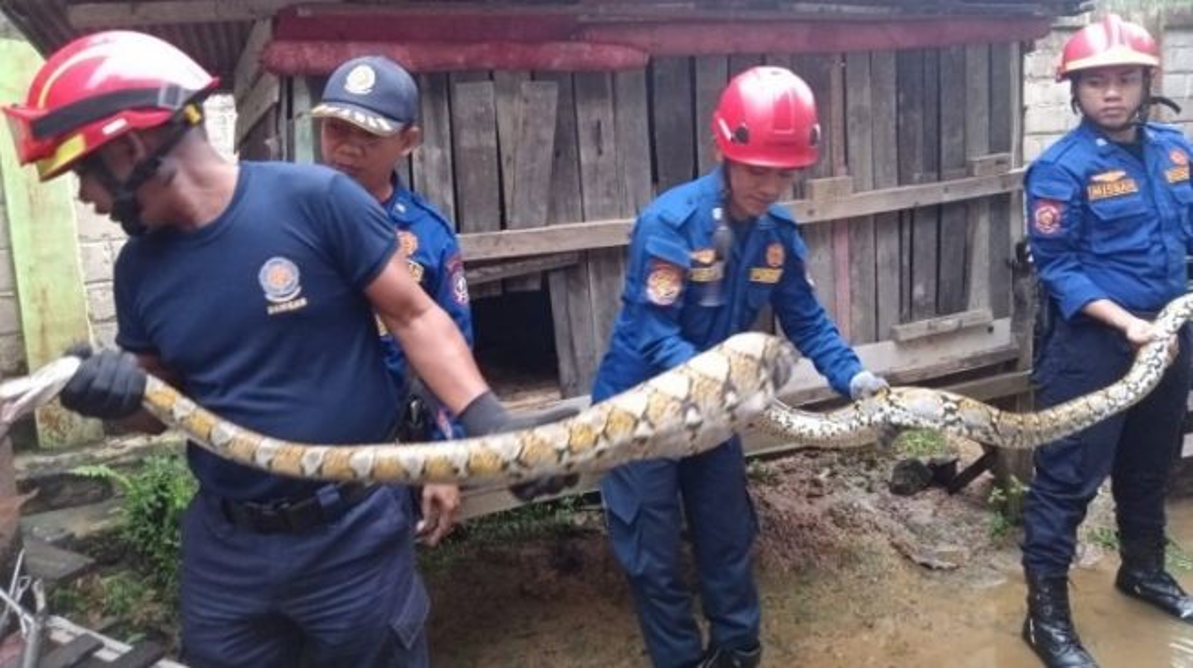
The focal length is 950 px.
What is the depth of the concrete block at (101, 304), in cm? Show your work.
Edges: (100, 283), (104, 321)
Physical size ≈ 27.6 cm
Size in pixels = √((104 - 100)² + (321 - 283)²) = 38 px
Depth = focal length × physical size / size in pixels = 950 × 27.6 / 38 = 690.0 cm
